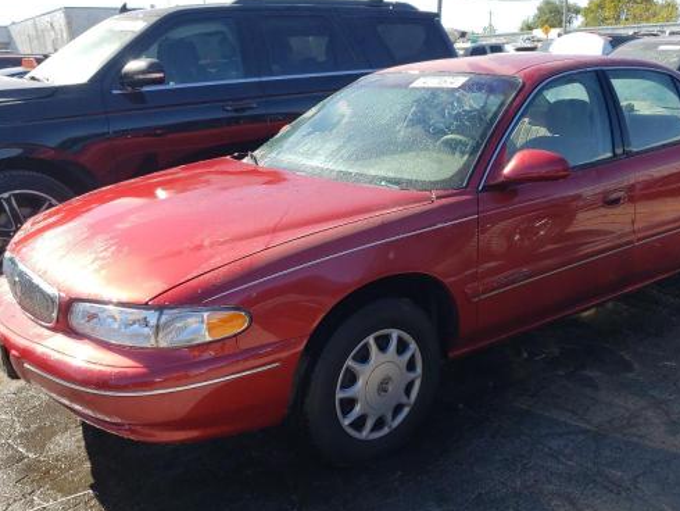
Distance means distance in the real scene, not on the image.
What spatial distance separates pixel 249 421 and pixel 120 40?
3887 millimetres

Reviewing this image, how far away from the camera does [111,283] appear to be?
261 centimetres

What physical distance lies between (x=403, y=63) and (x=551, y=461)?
14.9 feet

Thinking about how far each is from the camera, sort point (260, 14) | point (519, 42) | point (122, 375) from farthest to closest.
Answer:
1. point (519, 42)
2. point (260, 14)
3. point (122, 375)

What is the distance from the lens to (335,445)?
2843 mm

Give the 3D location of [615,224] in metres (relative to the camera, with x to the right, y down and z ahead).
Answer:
(1.42, -0.16, 3.72)

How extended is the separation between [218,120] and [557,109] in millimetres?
2845

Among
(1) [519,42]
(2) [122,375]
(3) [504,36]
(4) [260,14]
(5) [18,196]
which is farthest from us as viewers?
(3) [504,36]

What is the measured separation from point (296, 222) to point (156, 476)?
3.87 ft

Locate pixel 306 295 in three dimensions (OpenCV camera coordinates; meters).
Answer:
(-0.12, 0.14, 2.62)

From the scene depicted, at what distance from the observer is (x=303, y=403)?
9.12 feet

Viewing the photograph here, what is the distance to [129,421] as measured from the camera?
2504 mm

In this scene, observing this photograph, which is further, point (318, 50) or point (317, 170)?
point (318, 50)

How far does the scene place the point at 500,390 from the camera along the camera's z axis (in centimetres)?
358

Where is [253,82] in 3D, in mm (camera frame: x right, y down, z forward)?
(-683, -1366, 5856)

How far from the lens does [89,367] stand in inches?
98.7

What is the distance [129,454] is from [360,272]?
131 cm

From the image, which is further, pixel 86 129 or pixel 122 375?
pixel 86 129

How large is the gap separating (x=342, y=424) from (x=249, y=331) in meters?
0.60

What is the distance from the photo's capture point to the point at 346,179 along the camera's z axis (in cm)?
333

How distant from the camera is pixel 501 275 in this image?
326cm

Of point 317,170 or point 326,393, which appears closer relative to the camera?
point 326,393

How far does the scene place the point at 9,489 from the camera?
2.96 meters
